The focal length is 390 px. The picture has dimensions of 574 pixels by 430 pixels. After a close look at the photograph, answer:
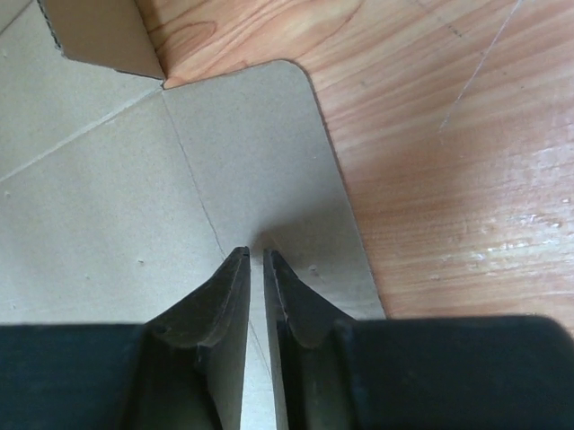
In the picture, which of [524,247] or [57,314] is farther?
[57,314]

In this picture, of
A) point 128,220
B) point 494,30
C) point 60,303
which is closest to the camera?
point 494,30

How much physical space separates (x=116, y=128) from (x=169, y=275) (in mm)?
70

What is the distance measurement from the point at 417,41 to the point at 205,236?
0.105 m

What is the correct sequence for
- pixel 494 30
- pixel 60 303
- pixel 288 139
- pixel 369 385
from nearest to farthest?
pixel 369 385 < pixel 494 30 < pixel 288 139 < pixel 60 303

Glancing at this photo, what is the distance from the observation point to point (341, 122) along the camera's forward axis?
4.97 inches

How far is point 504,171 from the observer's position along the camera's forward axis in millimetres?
112

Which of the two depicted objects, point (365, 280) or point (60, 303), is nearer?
point (365, 280)

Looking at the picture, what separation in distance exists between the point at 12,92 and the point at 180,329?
0.612 ft

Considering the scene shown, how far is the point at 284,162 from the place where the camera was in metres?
0.138

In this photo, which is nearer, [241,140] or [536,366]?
[536,366]

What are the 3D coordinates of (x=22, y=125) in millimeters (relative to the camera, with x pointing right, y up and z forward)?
(-138, 47, 191)

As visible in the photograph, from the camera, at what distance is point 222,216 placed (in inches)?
6.13

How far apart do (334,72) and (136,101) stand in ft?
0.281

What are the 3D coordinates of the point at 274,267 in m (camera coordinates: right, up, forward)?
(-0.004, -0.017, 0.121)

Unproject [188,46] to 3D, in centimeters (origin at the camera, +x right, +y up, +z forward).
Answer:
(-3.7, 6.3, 14.0)

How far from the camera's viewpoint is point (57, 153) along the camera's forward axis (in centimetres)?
18.6

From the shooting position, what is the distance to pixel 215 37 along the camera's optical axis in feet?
0.444

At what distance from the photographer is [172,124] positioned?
0.153m

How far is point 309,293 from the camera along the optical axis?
0.099 meters

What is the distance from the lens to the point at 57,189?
19.4 cm

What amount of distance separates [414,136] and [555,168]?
0.122ft

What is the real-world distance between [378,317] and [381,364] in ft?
0.371
